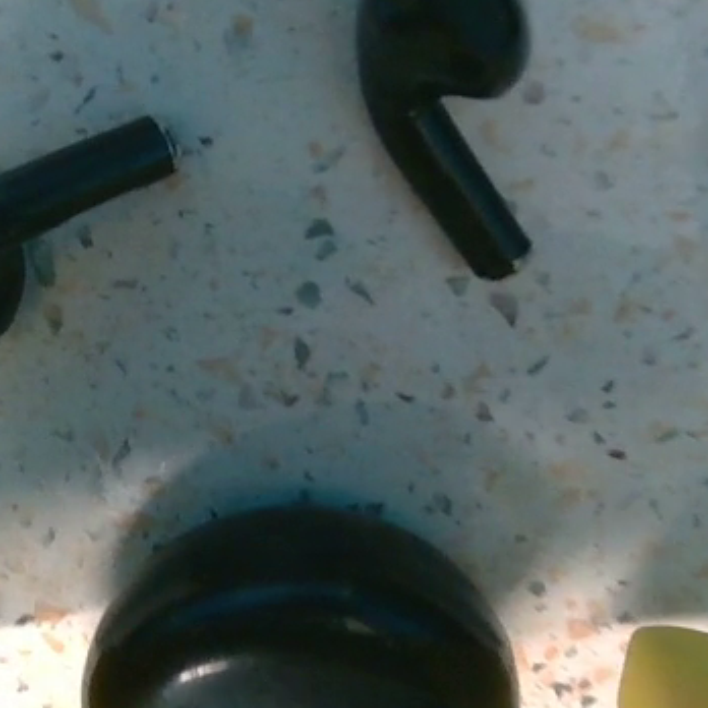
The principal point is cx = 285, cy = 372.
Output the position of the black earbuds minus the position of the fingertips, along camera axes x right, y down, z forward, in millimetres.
[-24, -47, -24]
